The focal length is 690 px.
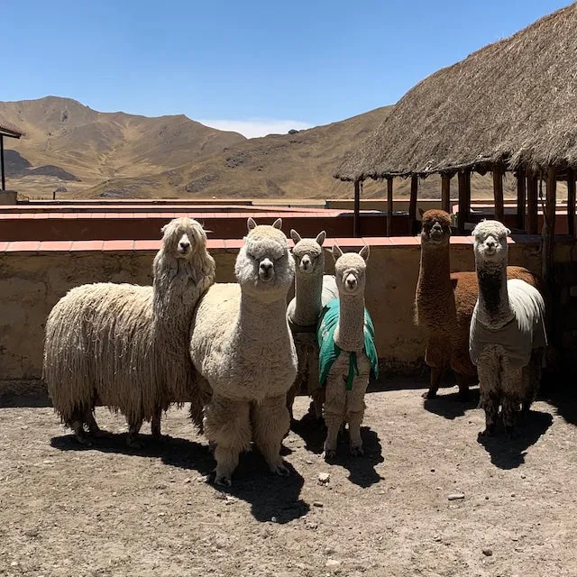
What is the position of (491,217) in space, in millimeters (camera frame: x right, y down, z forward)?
(3797, -1322, 12906)

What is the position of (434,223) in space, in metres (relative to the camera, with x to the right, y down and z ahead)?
(1.20, -0.54, 5.71)

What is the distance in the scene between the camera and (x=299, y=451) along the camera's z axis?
5027 mm

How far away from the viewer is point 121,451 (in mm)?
4918

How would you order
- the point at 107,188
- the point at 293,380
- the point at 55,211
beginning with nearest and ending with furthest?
the point at 293,380 → the point at 55,211 → the point at 107,188

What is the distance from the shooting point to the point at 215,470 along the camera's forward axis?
14.5ft

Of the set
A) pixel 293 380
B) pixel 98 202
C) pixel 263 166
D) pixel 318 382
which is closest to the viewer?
pixel 293 380

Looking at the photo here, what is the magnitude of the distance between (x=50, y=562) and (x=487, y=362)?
3287 mm

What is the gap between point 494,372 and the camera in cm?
516

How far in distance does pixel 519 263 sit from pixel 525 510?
333 cm

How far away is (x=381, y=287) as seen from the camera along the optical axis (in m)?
6.57

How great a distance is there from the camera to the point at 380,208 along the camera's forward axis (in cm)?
1997

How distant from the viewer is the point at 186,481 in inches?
173

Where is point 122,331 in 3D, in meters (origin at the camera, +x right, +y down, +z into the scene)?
(-1.17, 0.30, 4.88)

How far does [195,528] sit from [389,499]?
48.1 inches

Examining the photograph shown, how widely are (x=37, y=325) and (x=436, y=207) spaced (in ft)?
43.1

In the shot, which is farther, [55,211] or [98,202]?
[98,202]

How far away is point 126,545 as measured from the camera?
140 inches

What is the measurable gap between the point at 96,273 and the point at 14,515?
2739 mm

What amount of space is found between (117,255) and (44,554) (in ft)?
10.6

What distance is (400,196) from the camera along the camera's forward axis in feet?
134

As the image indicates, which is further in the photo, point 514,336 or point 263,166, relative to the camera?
point 263,166
